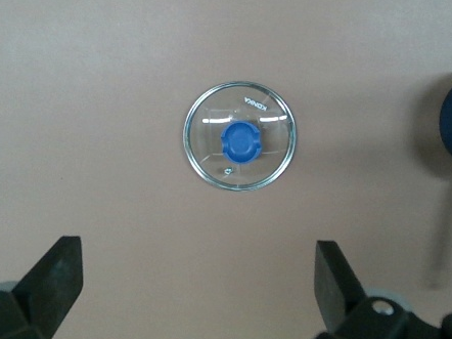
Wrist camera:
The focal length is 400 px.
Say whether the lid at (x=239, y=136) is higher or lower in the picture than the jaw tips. The lid at (x=239, y=136) is higher in the picture.
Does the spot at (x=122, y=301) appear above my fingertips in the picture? No.
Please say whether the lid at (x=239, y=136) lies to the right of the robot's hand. Yes.
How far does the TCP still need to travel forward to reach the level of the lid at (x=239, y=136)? 400 mm from the fingertips.
